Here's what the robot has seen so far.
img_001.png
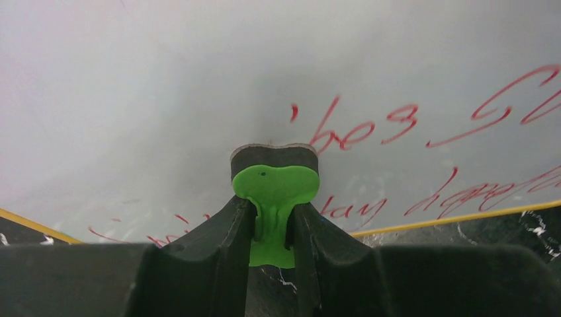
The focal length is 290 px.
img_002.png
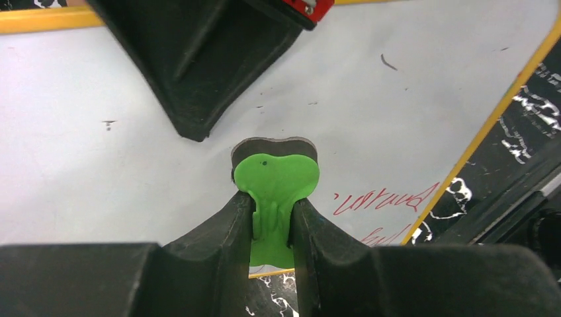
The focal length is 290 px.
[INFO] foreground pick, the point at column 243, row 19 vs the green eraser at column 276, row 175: the point at column 243, row 19
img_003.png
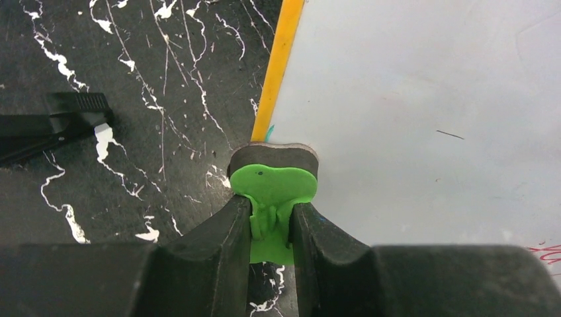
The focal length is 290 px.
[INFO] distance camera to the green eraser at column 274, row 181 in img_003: 122 mm
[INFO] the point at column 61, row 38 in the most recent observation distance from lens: 191 mm
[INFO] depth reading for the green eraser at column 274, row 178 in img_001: 116 mm
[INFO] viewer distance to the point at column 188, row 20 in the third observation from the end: 80 mm
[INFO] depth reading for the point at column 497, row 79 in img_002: 149 mm
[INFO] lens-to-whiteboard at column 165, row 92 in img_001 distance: 98 mm
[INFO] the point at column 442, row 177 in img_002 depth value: 213 mm
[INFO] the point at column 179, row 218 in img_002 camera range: 201 mm
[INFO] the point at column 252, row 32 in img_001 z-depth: 84 mm
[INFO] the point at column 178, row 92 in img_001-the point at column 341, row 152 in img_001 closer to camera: the point at column 178, row 92 in img_001
